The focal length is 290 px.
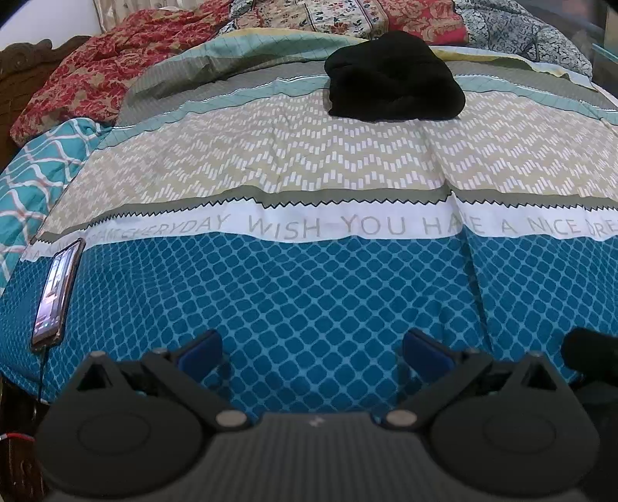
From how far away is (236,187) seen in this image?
264mm

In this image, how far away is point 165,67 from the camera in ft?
1.732

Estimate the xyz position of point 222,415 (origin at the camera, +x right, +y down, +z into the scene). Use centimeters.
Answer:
(-2.3, 3.6, 6.0)

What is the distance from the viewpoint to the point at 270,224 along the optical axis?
0.763ft

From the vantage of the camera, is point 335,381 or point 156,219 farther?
point 156,219

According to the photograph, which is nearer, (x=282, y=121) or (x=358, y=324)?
(x=358, y=324)

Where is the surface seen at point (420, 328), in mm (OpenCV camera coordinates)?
(60, 36, 159)

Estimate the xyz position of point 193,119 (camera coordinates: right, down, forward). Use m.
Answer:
(-0.212, -0.251, 0.414)

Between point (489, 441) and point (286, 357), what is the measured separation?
0.129 meters

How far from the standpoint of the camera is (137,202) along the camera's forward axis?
29.1cm

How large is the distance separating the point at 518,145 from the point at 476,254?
7.88 inches

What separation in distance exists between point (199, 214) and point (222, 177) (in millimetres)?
54

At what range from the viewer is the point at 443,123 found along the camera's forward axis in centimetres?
29.2

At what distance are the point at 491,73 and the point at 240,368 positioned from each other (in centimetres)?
64.1

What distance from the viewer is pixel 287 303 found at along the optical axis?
0.183m

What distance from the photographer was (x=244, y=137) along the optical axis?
325mm

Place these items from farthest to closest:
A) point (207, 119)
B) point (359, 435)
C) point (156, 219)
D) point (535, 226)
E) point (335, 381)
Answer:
point (207, 119)
point (156, 219)
point (535, 226)
point (335, 381)
point (359, 435)

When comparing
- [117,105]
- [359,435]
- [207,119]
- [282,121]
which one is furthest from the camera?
[117,105]

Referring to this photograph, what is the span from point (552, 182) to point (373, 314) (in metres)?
0.241

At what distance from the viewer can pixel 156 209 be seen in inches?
10.69

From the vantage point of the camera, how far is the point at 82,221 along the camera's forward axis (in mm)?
310

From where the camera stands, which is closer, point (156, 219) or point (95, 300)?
point (95, 300)

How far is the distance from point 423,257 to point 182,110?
53.2cm
